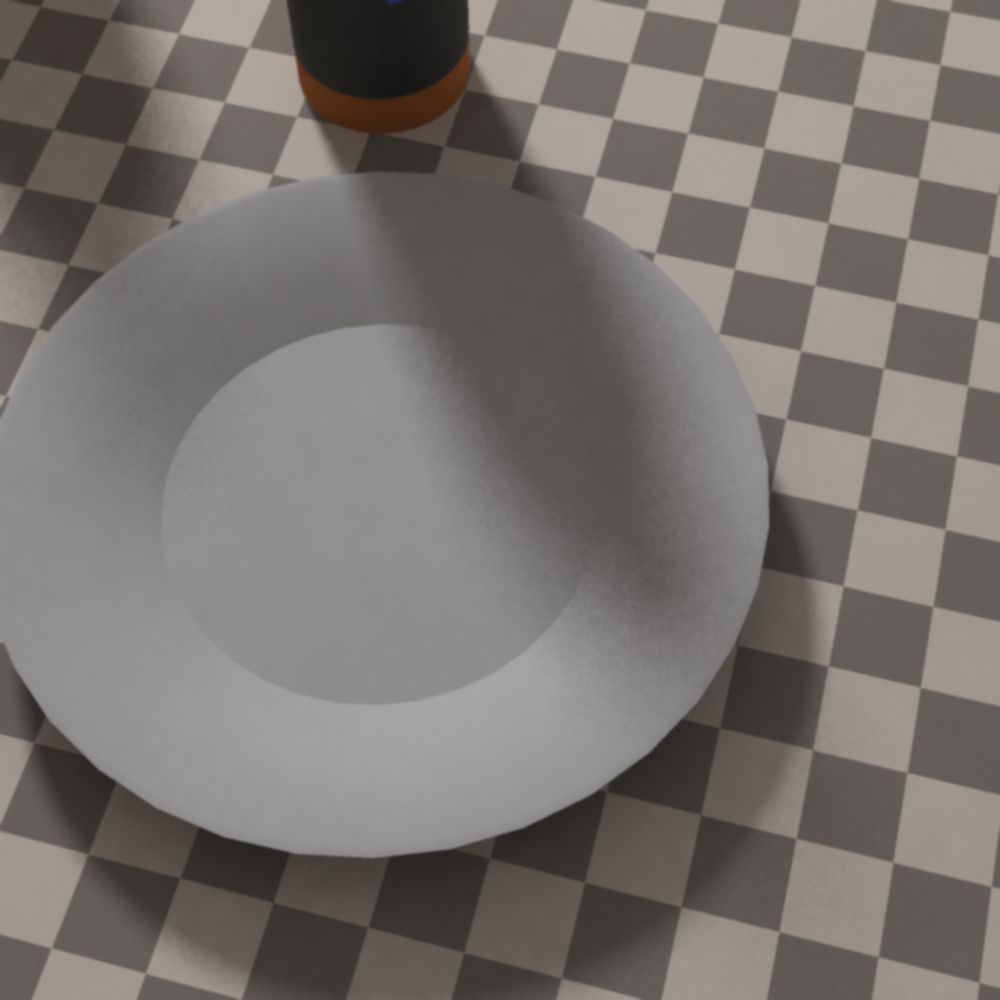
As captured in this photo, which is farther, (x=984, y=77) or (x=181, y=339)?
(x=984, y=77)

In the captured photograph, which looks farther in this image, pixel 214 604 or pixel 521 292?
pixel 521 292

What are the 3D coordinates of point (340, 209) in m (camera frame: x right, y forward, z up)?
(-0.045, 0.488, 0.081)

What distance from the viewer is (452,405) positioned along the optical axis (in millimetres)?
469

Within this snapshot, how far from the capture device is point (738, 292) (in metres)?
0.492

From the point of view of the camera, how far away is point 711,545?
436 mm

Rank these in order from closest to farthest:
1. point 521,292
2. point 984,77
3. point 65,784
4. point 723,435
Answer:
point 65,784 < point 723,435 < point 521,292 < point 984,77

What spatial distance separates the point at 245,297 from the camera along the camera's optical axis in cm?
48.0

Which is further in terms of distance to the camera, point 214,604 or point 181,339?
point 181,339

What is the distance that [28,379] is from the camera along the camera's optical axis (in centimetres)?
45.8

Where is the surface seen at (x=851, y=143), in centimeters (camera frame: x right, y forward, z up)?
(10.4, 51.9, 10.6)

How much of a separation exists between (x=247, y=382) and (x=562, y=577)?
103 millimetres

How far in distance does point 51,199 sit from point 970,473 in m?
0.272

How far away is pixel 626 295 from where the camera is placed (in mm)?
474

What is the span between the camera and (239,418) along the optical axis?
18.41 inches

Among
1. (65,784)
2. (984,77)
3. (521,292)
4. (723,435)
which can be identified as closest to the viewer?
(65,784)

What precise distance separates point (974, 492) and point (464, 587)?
0.450 ft

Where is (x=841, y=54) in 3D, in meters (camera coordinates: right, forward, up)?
(0.105, 0.536, 0.137)

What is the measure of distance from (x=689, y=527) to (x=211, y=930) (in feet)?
0.498

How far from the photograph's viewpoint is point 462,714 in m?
0.422

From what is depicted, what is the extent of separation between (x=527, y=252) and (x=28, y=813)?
0.198m

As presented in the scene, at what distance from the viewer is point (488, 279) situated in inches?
18.98

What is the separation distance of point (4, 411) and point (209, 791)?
0.120 m
